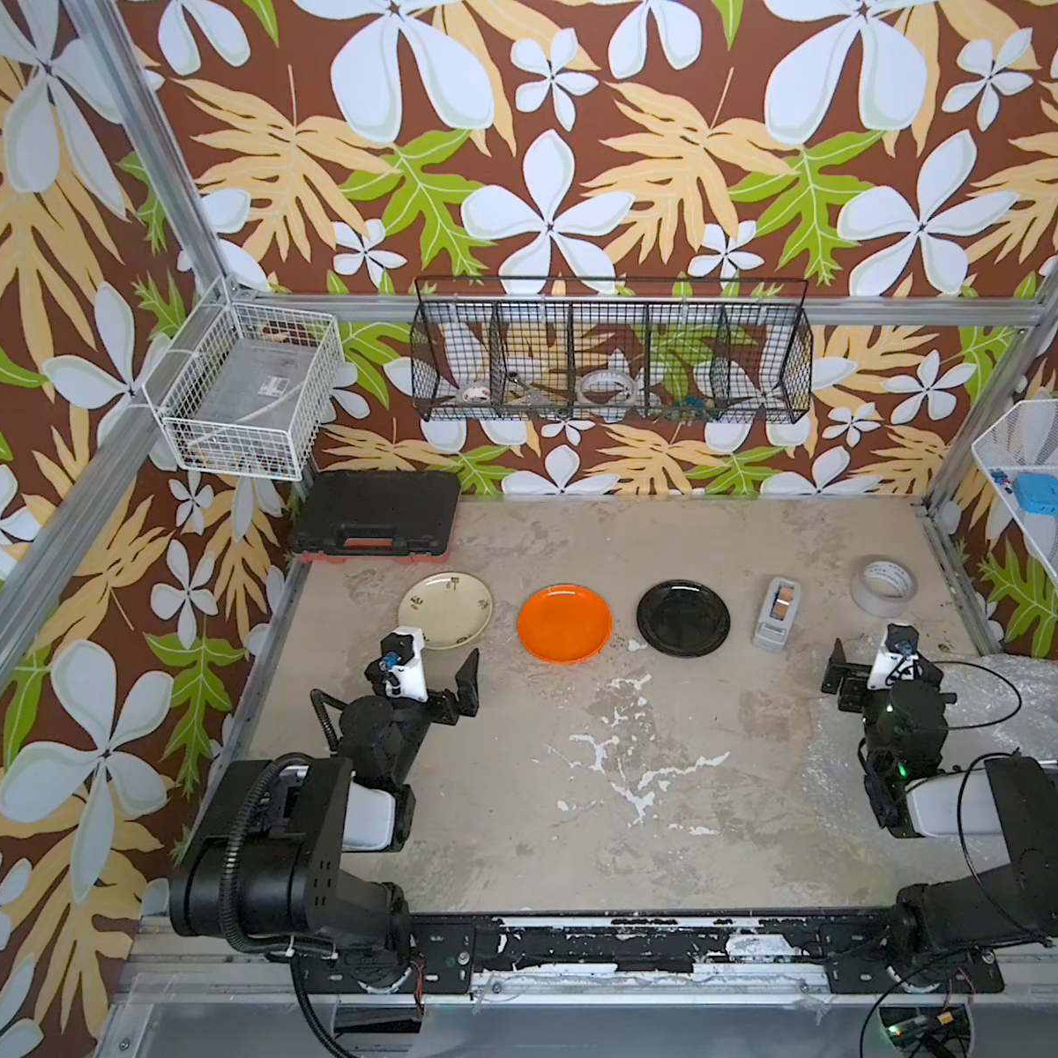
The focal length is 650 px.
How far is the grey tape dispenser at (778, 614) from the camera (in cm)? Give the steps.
Physical size: about 12.8 cm
Endpoints: (765, 652), (790, 577)
Apparent size = sqrt((790 - 765)^2 + (652 - 577)^2) = 79 px
Depth = focal length * physical size / apparent size = 650 * 12.8 / 79 = 105.3 cm
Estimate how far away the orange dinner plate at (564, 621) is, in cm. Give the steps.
Physical size: about 16.4 cm
Endpoints: (513, 621), (614, 621)
Apparent size = 614 - 513 = 101 px
Depth = focal length * physical size / apparent size = 650 * 16.4 / 101 = 105.5 cm
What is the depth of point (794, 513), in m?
1.213
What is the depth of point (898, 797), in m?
0.696
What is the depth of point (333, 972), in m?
0.686
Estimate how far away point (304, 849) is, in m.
0.453
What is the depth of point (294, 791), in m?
0.523
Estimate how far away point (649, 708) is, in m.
0.962
